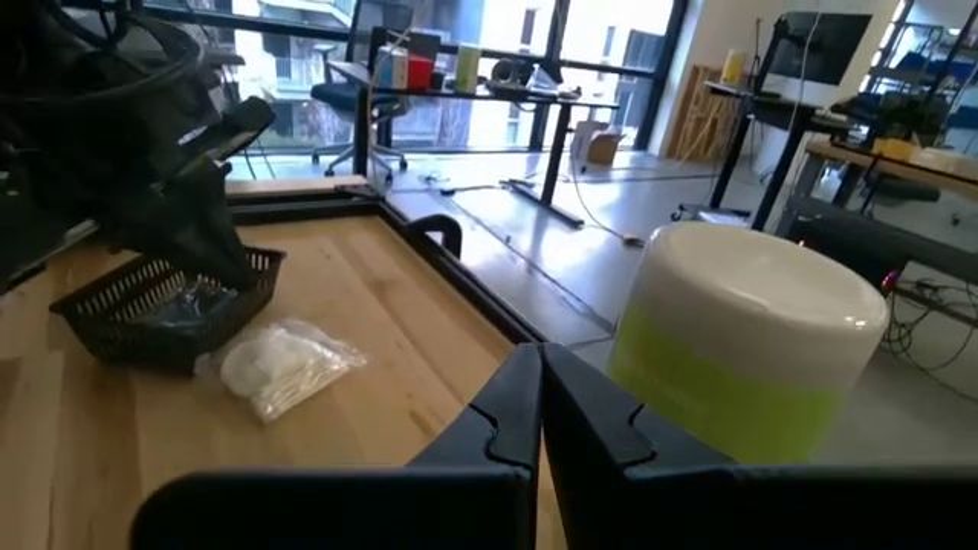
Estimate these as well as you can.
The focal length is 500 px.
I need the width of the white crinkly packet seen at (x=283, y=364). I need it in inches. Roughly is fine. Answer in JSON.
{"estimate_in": 4}
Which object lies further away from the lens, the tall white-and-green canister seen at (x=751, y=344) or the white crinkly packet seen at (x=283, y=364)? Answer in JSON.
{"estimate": "white crinkly packet"}
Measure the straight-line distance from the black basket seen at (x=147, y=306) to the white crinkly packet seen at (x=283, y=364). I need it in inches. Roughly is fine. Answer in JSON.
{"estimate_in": 6}
